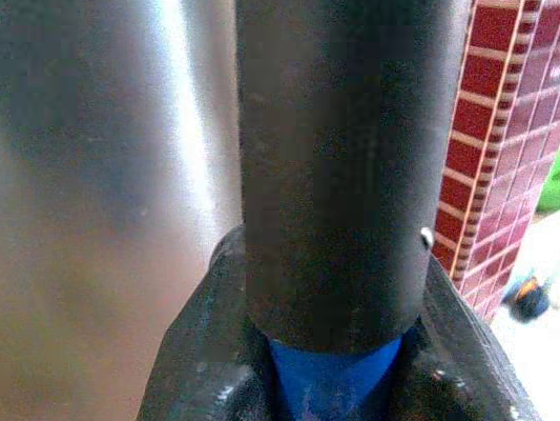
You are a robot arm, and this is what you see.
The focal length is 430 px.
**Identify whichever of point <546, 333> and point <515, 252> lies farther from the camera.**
Point <546, 333>.

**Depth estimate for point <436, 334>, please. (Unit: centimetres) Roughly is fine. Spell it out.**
Six centimetres.

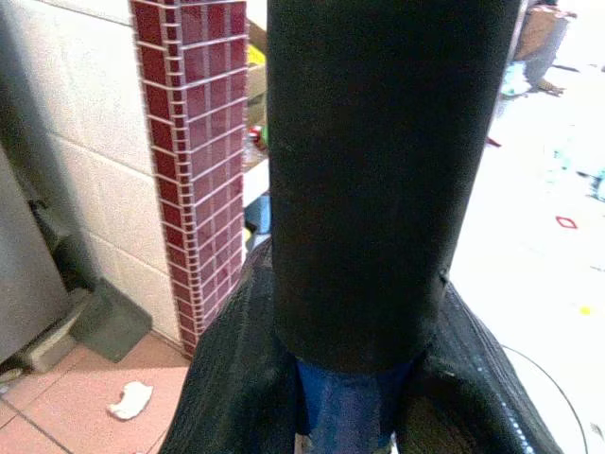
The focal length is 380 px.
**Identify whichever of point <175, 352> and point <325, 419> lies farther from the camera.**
Point <175, 352>.

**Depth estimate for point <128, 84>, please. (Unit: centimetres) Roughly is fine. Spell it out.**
Fifty-seven centimetres.

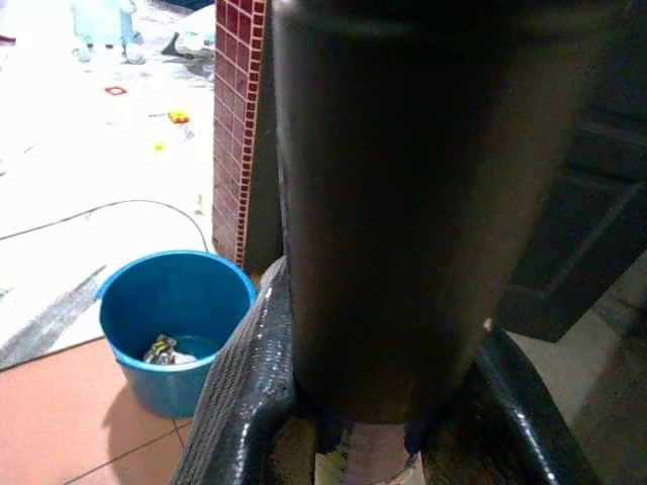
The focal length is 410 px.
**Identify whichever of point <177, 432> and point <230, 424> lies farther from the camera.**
Point <177, 432>.

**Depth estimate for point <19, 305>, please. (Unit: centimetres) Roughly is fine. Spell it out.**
Ninety-three centimetres.

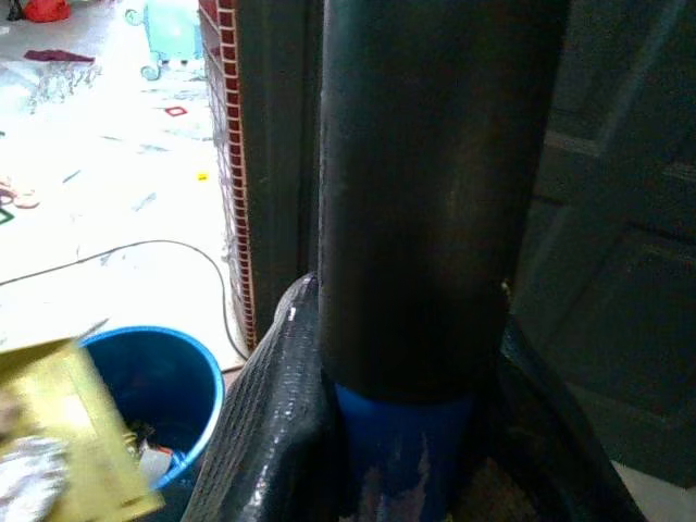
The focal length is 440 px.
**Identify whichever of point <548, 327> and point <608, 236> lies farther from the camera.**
Point <548, 327>.

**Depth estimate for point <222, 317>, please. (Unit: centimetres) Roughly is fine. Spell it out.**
One hundred three centimetres.

